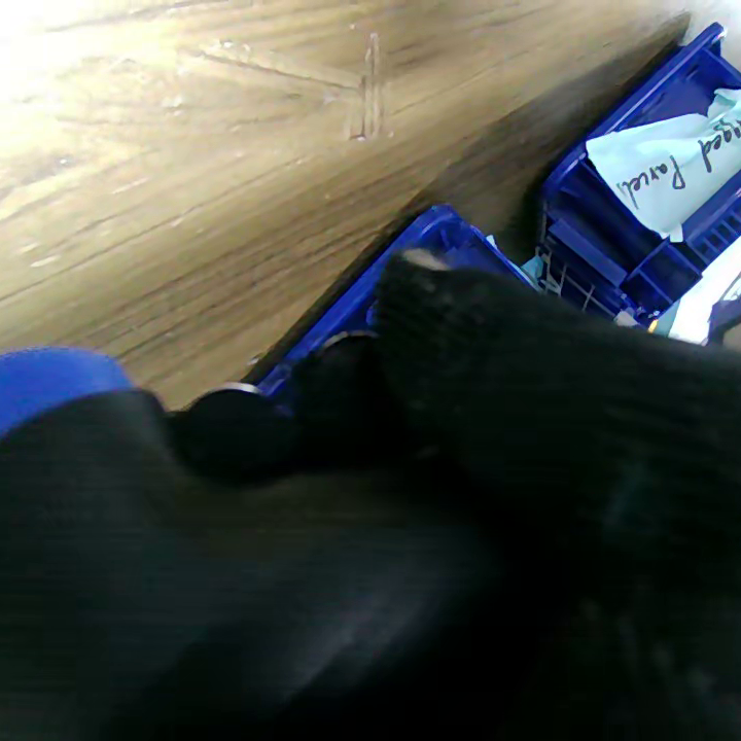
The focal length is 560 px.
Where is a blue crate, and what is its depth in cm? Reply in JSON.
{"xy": [632, 269], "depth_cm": 41.4}
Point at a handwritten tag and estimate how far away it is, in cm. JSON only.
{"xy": [665, 163], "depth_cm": 42.0}
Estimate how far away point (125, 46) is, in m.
0.139
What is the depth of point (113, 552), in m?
0.063
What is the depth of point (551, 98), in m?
0.345
